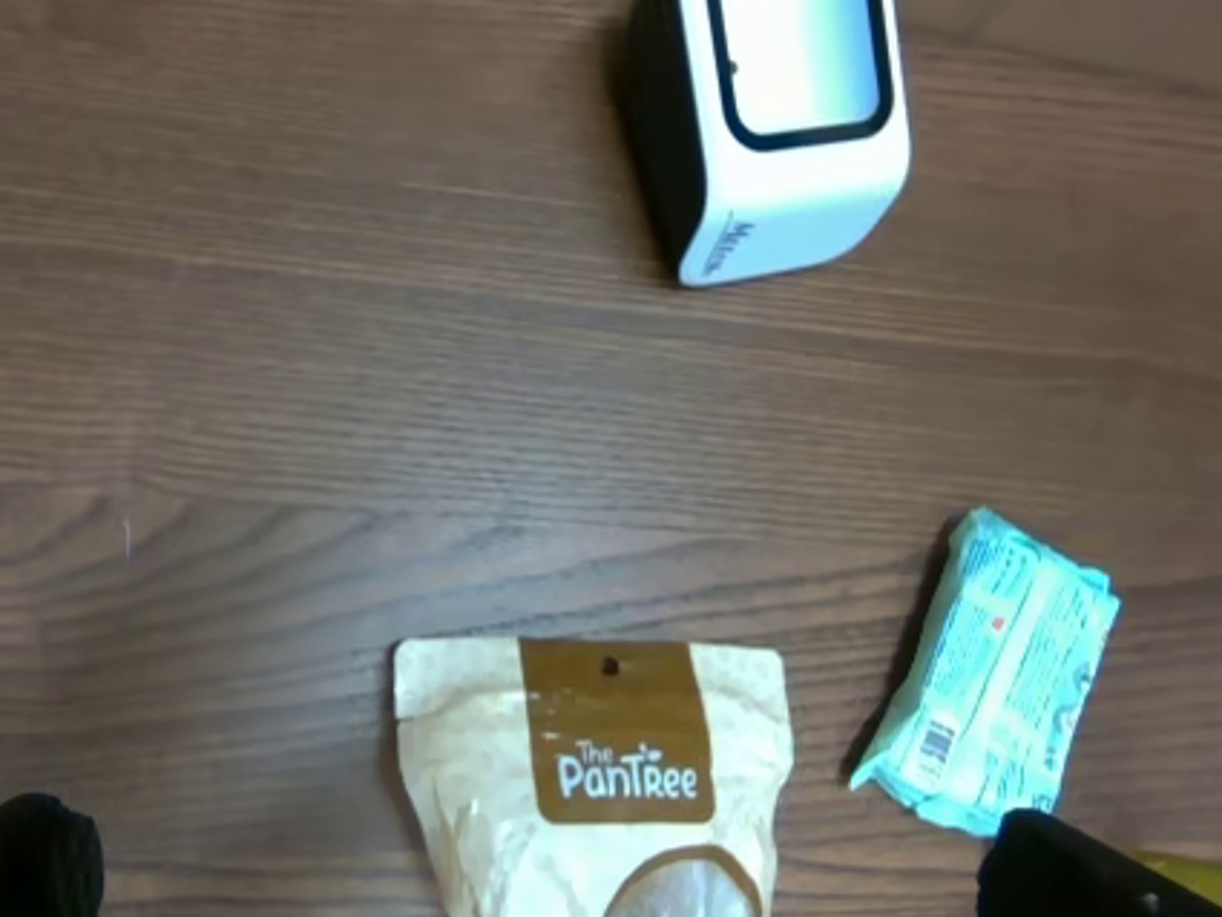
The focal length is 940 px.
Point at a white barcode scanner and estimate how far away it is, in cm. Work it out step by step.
Pixel: (763, 87)
Endpoints: (633, 148), (905, 117)
Size in the image = √((905 − 633)² + (148 − 117)²) = 274 px
True size ≈ 10.5 cm
Depth = focal length × true size / size in the image = 940 × 10.5 / 274 = 36.0 cm
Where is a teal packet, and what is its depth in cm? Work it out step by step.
Pixel: (973, 743)
Endpoints: (940, 823), (1053, 552)
Size in the image = √((1053 − 940)² + (823 − 552)²) = 294 px
True size ≈ 11.8 cm
Depth = focal length × true size / size in the image = 940 × 11.8 / 294 = 37.7 cm
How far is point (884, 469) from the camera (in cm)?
39.9
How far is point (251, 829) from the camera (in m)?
0.315
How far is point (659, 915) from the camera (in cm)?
31.5
